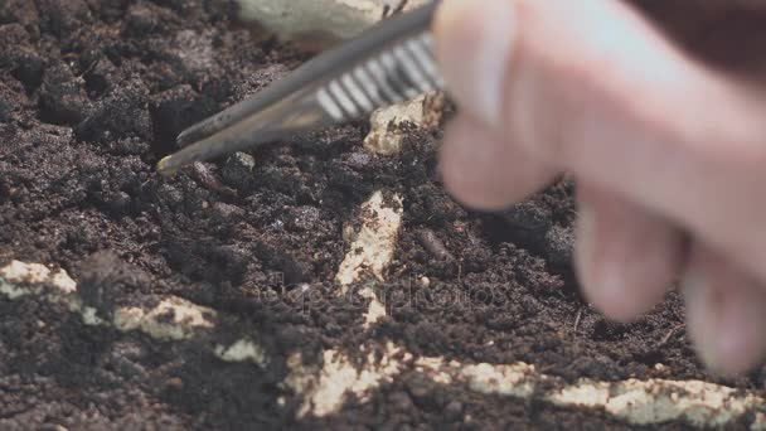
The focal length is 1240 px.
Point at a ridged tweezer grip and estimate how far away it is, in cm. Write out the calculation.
Position in the image: (383, 80)
Endpoints: (323, 107), (432, 57)
Span in pixels = sqrt((432 - 323)^2 + (107 - 57)^2) = 120 px
Physical span: about 2.2 cm
Depth = focal length * physical span / span in pixels = 1240 * 2.2 / 120 = 22.7 cm
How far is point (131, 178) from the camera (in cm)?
28.6
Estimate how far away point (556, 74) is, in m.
0.198
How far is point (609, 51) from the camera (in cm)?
19.7
